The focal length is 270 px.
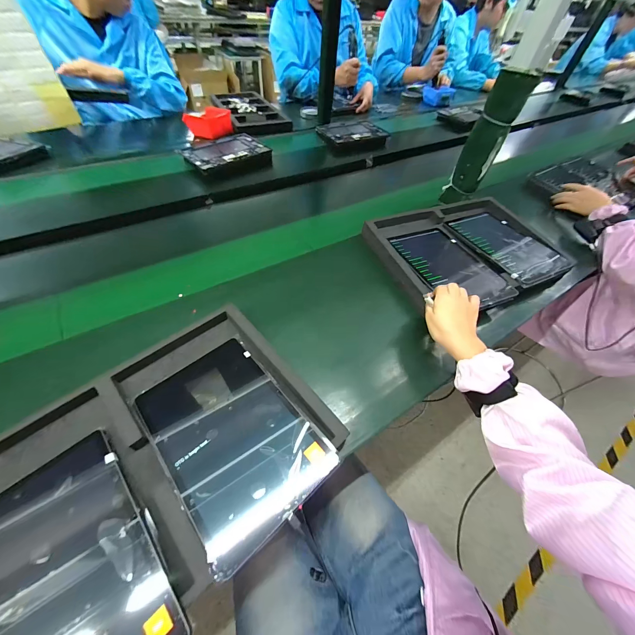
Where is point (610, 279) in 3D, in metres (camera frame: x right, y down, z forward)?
(0.779, -0.100, 0.710)

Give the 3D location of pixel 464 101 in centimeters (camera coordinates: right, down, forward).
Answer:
(90.8, -133.1, 164.5)

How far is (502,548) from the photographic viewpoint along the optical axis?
930mm

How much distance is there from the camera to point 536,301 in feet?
2.02

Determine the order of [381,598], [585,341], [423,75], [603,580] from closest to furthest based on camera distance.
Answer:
[603,580] < [381,598] < [585,341] < [423,75]

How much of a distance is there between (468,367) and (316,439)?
0.787 feet

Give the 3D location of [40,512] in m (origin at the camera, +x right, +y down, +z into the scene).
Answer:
(-0.316, 0.223, 0.305)

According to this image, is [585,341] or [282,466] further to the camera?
[585,341]

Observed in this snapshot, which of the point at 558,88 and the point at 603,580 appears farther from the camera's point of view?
the point at 558,88

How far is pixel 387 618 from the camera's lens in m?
0.37

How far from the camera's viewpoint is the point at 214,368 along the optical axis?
74.5 cm

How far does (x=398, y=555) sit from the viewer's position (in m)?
0.44

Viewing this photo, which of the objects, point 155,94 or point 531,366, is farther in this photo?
point 531,366

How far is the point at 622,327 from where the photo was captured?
80.4cm

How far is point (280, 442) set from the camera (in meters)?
0.35

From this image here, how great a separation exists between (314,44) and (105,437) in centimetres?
162.8

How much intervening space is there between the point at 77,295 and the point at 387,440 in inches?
44.02

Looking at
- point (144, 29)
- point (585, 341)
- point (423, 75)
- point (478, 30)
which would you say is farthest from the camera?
point (478, 30)

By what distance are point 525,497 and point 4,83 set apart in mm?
696

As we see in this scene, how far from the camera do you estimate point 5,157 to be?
727 mm

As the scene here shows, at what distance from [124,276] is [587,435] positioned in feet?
6.76

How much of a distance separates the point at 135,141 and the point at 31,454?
132.8cm

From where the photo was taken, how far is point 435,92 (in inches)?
53.05
